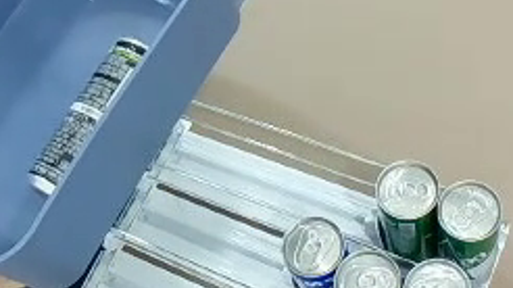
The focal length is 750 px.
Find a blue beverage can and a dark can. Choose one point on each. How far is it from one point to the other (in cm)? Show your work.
Blue beverage can: at (370, 274), depth ≈ 57.2 cm
Dark can: at (313, 243), depth ≈ 59.4 cm
Difference across the image ≈ 4.8 cm
Depth difference = 59.4 - 57.2 = 2.2 cm
Straight-line distance = √(difference across the image² + depth difference²) = √(4.8² + 2.2²) = 5.3 cm
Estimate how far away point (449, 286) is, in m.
0.555
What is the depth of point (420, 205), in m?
0.586
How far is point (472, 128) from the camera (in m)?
0.759
